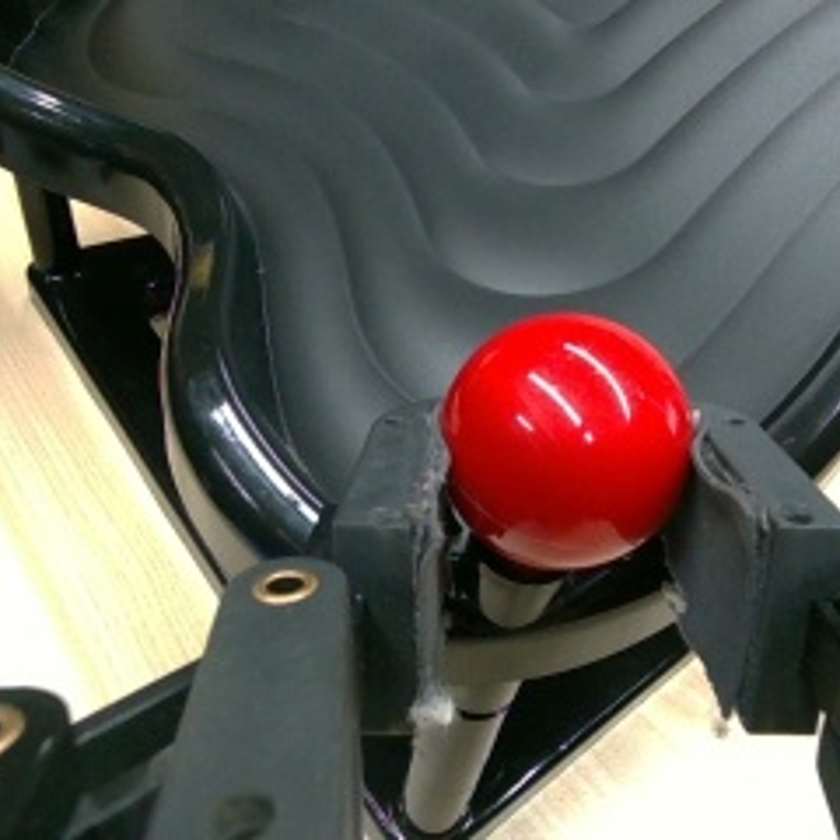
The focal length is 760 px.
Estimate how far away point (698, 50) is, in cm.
17.0
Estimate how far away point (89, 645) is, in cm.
21.0
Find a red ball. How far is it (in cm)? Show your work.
Pixel: (568, 425)
Opposite edges: (567, 316), (567, 568)
Apparent size = 568 - 316 = 252 px
Real size ≈ 3.0 cm
Distance = focal length × real size / apparent size = 760 × 3.0 / 252 = 9.0 cm
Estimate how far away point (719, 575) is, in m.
0.083
